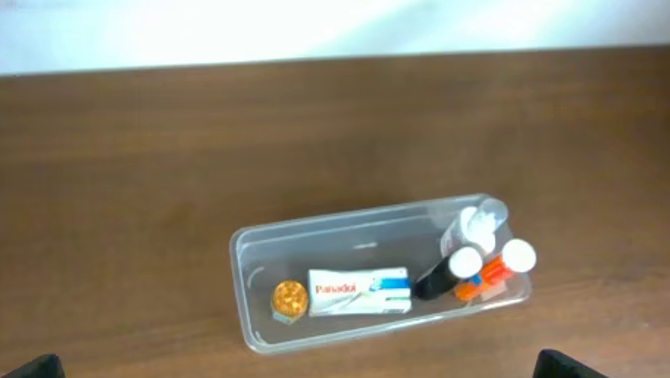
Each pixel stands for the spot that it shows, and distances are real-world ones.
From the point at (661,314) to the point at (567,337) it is 15 centimeters.
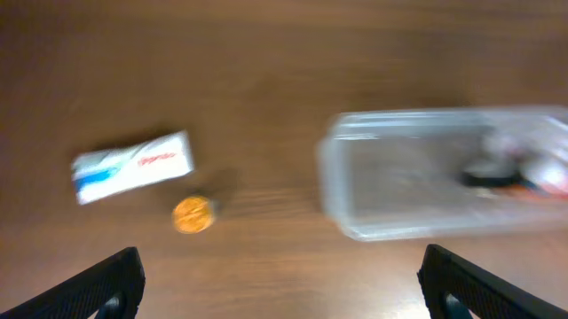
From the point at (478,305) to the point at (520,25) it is 58 centimeters.
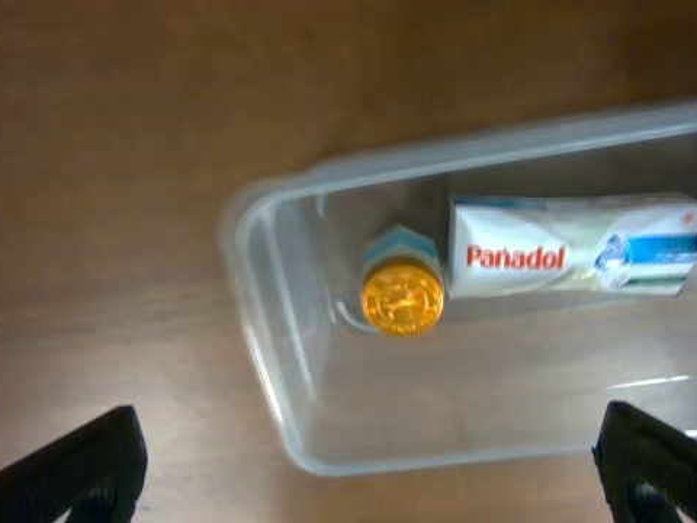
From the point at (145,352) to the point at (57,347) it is 6 centimeters.
